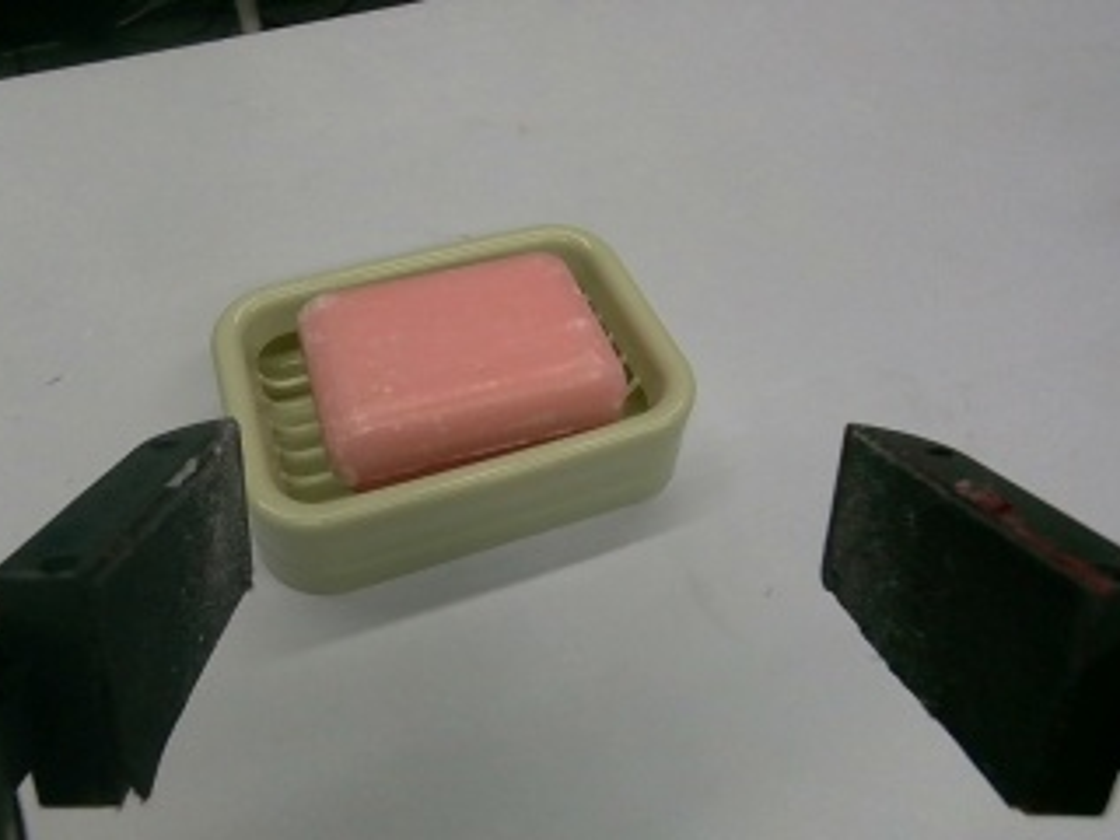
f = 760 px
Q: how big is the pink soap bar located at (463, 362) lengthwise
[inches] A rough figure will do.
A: 3
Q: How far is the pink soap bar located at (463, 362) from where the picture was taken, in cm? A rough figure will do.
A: 19
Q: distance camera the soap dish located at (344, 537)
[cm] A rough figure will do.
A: 18
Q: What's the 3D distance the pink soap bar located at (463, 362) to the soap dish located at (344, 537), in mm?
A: 51
